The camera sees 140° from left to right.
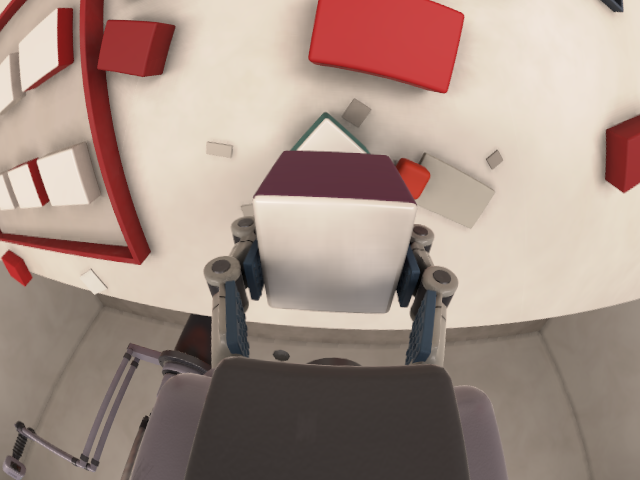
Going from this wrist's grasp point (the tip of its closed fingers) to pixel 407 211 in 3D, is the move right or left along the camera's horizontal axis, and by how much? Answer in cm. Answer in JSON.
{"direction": "right", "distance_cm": 2.3}

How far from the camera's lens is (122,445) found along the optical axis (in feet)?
3.383

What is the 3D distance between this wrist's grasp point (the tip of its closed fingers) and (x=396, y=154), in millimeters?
168

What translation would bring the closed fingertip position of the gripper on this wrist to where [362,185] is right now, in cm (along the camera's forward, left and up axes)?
(-4.4, -0.9, 1.5)

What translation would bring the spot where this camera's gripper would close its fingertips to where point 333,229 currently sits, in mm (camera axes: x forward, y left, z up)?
(-47, 2, -2)

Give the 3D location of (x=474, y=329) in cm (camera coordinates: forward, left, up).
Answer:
(180.5, -127.1, -73.6)

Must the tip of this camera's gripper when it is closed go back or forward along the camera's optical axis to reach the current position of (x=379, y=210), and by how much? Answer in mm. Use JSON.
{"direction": "back", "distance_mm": 53}

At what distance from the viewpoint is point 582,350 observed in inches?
48.57

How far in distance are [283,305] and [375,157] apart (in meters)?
0.086

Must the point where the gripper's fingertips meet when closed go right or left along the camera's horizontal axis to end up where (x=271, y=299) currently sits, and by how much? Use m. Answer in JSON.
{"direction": "left", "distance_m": 0.029}

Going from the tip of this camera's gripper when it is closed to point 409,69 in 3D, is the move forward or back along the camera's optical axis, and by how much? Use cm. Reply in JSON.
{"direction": "forward", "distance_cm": 3.1}

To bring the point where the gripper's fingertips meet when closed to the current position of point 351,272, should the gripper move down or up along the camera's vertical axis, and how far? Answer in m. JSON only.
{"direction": "down", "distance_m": 0.018}

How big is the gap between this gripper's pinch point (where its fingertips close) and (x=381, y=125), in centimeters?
16.4

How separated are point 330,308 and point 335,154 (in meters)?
0.076

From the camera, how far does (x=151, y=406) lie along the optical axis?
1345 mm

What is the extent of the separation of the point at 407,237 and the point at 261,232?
0.178ft

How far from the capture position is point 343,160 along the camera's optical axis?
0.120 meters

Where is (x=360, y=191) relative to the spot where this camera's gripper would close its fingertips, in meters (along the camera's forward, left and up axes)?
(-0.049, -0.008, 0.012)

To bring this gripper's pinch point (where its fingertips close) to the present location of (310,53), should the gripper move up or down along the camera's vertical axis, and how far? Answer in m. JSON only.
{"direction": "up", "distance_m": 0.142}

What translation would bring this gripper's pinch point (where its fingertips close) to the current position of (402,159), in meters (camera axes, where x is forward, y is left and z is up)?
(0.105, -0.076, 0.075)
